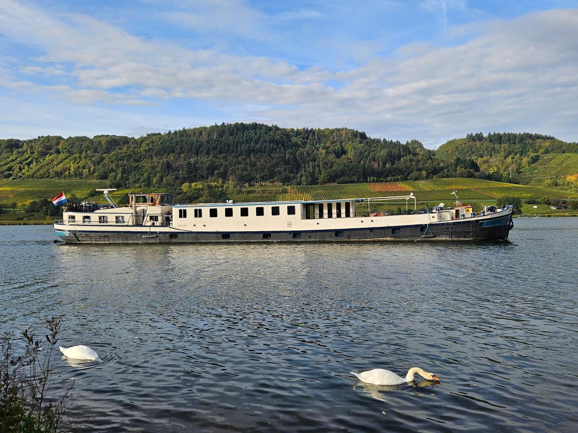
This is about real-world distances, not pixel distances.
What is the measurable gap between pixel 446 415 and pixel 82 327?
12.4m

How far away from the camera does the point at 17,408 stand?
21.9 feet

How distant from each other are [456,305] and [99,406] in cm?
1421

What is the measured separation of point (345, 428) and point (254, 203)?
40.1 metres

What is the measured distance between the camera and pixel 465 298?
19875mm

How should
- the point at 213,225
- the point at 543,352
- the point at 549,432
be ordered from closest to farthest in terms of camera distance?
the point at 549,432 → the point at 543,352 → the point at 213,225

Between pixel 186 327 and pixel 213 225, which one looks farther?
pixel 213 225

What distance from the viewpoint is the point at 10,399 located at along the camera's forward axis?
664 cm

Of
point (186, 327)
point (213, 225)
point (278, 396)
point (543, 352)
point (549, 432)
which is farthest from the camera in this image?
point (213, 225)

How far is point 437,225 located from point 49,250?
3935 cm

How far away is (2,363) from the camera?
8.76 meters

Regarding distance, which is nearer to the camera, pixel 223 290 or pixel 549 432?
pixel 549 432

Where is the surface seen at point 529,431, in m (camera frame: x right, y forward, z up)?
(4.41, 8.20, -3.96)

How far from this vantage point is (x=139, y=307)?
18938mm

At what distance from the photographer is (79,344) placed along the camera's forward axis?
44.8 ft

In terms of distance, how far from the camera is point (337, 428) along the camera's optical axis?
834 centimetres

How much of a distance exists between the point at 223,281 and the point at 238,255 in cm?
1252

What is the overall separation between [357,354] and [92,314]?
11.1 meters

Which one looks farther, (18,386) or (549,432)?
(18,386)

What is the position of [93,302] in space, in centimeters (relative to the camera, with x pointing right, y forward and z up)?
(-886, 2017, -390)

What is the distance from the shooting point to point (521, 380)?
10.6 m

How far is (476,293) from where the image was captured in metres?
20.8

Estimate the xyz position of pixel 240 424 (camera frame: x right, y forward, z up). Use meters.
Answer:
(-0.93, 8.57, -4.00)
